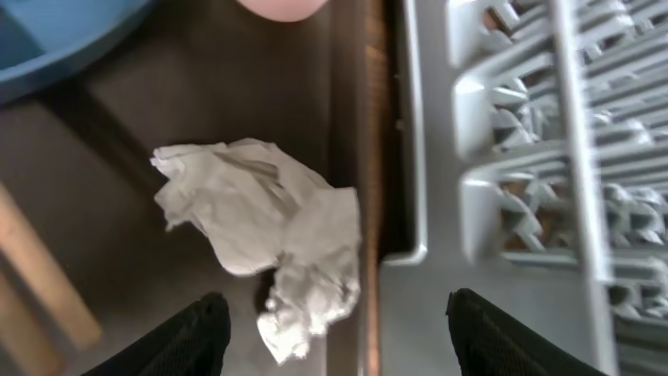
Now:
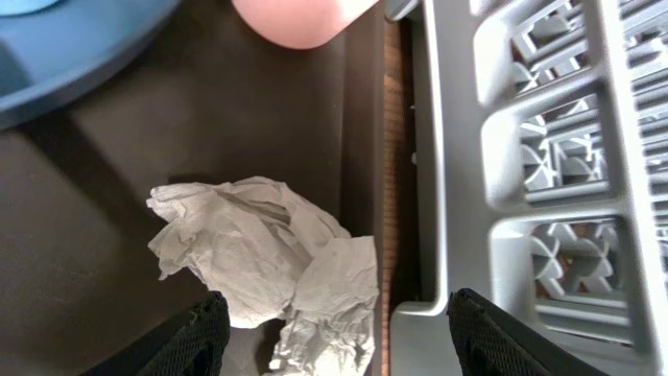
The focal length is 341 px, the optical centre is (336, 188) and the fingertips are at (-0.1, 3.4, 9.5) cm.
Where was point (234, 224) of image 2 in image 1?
[230, 181]
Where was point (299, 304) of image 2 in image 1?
[290, 250]
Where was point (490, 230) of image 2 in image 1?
[460, 178]
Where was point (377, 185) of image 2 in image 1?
[361, 147]
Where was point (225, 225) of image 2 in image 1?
[222, 182]
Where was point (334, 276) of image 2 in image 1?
[320, 223]
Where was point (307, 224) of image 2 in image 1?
[294, 178]
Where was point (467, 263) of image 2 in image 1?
[441, 209]
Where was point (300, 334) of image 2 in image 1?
[291, 277]
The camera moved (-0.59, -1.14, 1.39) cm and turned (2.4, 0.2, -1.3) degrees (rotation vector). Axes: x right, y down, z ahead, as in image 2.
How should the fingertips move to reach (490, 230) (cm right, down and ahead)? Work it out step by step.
Same point in image 1: (460, 178)
Lens distortion: small
With the camera's turn undone = (460, 178) rotated by (-2.4, -0.2, 1.3) degrees = (459, 195)
Parallax in y = 195 − 230 = -35 px
Pixels from centre = 195 − 188 = 7 px
Depth = (focal length × move down − pixels from centre × move ahead) / parallax = (341 × (-1.14) − 7 × 1.39) / (-35) = (-388.74 − 9.73) / (-35) = -398.47 / (-35) = 11.4 cm
Right of the camera = (x − centre x) × depth / focal length = (490 − 336) × 11.4 / 341 = 5.1 cm
Down from the camera = (y − centre y) × depth / focal length = (230 − 188) × 11.4 / 341 = 1.4 cm
From the fingertips = (right, down, depth) − fingertips = (5.1, 1.4, 11.4) − (-0.1, 3.4, 9.5) = (5.2, -2.0, 1.9) cm
Would the fingertips close on that exact spot? no
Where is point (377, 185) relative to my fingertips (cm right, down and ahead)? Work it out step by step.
Same point in image 1: (361, 147)
Lens distortion: small
With the camera's turn undone = (361, 147) rotated by (-2.4, -0.2, 1.3) degrees = (360, 162)
Parallax in y = 162 − 185 = -23 px
Pixels from centre = 162 − 188 = -26 px
Depth = (focal length × move down − pixels from centre × move ahead) / parallax = (341 × (-1.14) − (-26) × 1.39) / (-23) = (-388.74 − (-36.14)) / (-23) = -352.6 / (-23) = 15.3 cm
Right of the camera = (x − centre x) × depth / focal length = (377 − 336) × 15.3 / 341 = 1.8 cm
Down from the camera = (y − centre y) × depth / focal length = (185 − 188) × 15.3 / 341 = -0.1 cm
From the fingertips = (right, down, depth) − fingertips = (1.8, -0.1, 15.3) − (-0.1, 3.4, 9.5) = (1.9, -3.5, 5.8) cm
Would the fingertips close on that exact spot? no
